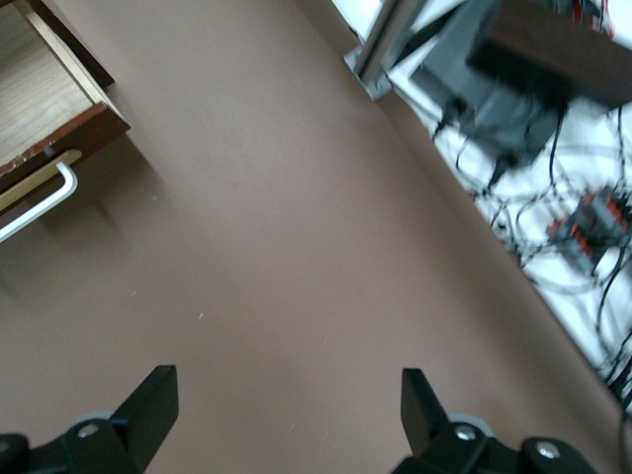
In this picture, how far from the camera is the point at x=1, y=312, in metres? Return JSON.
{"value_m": 0.532}

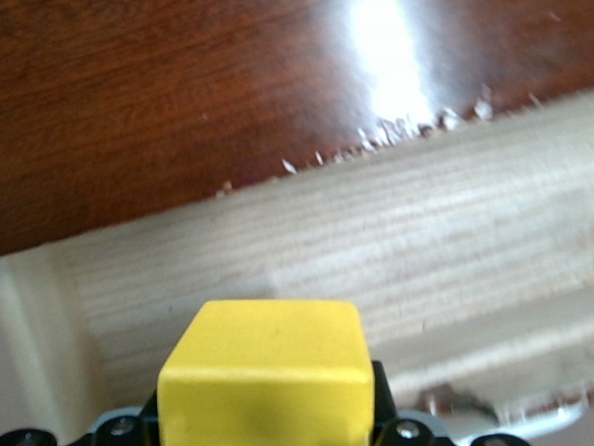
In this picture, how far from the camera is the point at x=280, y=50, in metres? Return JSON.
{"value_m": 0.154}

